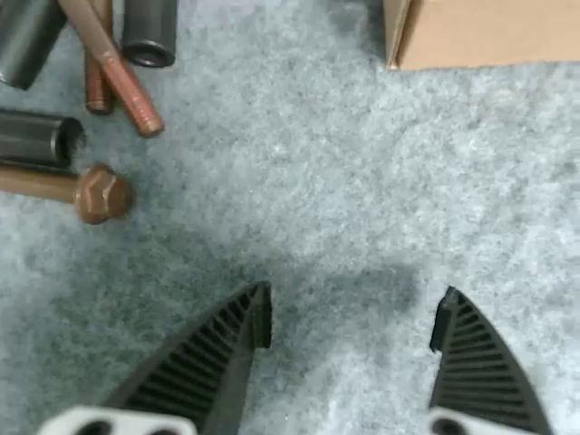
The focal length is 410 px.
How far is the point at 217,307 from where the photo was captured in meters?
0.107

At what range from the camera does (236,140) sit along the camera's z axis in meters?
0.143

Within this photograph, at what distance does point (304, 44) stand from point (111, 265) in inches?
4.04

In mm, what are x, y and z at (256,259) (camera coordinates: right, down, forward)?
(-15, 14, 137)

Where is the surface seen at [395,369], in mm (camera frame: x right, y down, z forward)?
(30, 48, 130)

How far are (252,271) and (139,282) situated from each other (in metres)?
0.039

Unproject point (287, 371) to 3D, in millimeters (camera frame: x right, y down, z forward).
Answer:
(-4, 50, 132)

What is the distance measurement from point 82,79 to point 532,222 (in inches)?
6.47

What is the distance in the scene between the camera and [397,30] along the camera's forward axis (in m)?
0.118

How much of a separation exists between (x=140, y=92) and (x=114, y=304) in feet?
0.236

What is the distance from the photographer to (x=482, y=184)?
0.136m

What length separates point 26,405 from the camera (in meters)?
0.136

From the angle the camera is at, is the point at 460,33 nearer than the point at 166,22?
Yes

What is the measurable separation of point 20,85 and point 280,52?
0.093 metres

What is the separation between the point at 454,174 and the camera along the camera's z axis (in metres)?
0.137

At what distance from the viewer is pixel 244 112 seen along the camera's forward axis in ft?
0.474

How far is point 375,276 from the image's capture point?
134 millimetres

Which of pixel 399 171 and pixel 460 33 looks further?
pixel 399 171

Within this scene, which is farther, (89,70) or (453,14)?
(89,70)

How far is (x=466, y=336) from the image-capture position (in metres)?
0.098

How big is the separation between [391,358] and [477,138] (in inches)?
3.08
